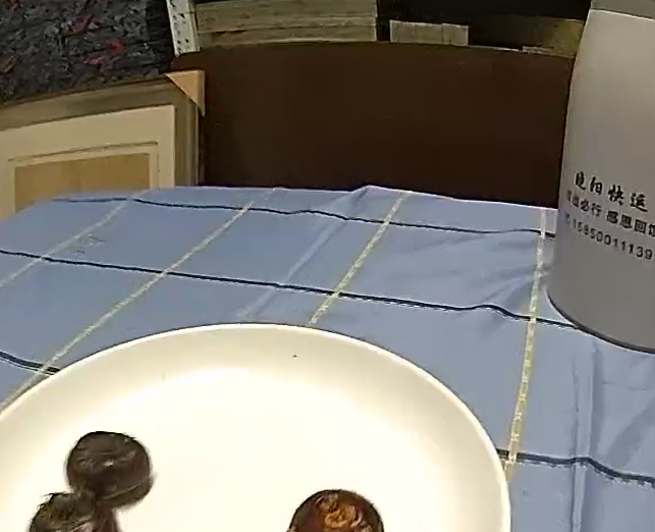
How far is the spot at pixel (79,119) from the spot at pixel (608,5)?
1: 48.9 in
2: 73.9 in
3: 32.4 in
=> 1
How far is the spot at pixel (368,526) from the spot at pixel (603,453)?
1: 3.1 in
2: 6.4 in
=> 2
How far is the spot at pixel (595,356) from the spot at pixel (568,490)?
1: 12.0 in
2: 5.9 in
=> 2
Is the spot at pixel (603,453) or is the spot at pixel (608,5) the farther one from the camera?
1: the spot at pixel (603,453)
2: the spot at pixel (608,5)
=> 2
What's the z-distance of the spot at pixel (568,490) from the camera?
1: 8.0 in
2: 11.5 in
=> 2
